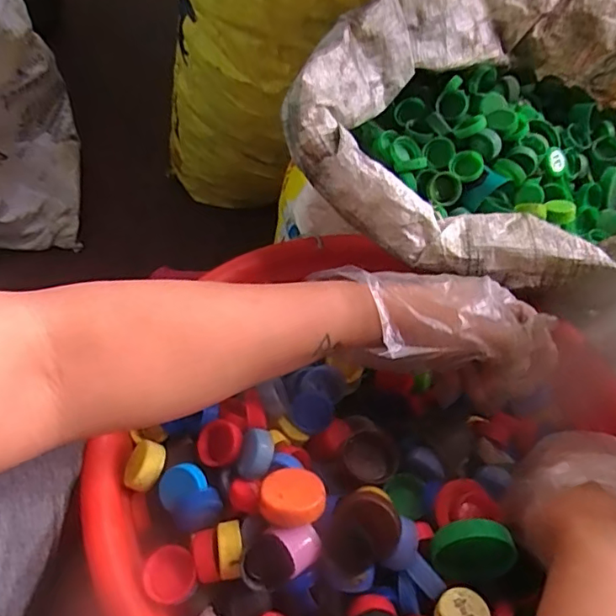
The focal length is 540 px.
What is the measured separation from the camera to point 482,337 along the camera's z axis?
33.8 centimetres

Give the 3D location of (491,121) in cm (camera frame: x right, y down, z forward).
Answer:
(17.6, -17.8, 51.9)

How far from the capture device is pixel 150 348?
0.275m

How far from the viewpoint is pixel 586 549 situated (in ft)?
0.882

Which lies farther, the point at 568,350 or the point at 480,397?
the point at 568,350

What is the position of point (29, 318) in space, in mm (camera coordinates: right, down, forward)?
(-127, 5, 248)

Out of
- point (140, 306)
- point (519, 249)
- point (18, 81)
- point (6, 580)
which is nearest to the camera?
point (140, 306)

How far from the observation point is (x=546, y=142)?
0.532m

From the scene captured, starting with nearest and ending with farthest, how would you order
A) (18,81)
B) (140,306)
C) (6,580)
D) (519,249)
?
1. (140,306)
2. (6,580)
3. (519,249)
4. (18,81)

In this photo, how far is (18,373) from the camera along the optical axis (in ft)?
0.772

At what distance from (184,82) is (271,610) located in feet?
2.165

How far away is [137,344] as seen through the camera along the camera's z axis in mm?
272

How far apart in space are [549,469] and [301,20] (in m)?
0.453

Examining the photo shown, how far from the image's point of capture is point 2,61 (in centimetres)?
69.0

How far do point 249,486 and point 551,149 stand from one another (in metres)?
0.425

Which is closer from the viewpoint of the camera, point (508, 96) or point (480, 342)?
point (480, 342)

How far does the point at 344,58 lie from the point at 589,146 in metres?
0.287

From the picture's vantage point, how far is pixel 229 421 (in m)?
0.363

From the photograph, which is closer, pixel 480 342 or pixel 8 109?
pixel 480 342

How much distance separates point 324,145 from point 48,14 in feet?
2.766

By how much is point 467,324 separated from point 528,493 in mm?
106

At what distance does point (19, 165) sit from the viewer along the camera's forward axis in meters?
0.836

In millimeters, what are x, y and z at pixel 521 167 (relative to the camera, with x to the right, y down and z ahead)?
(199, -131, 506)
